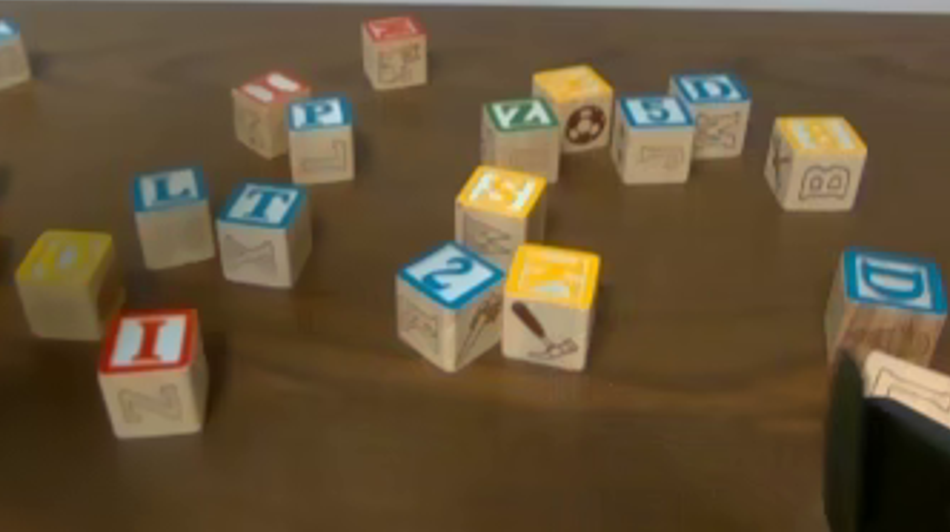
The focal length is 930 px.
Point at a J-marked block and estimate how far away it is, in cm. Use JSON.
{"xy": [816, 147], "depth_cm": 40.1}
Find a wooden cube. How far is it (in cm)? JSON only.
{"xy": [150, 373], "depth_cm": 29.9}
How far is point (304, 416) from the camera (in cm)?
31.9
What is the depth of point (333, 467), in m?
0.301
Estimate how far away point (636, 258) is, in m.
0.384
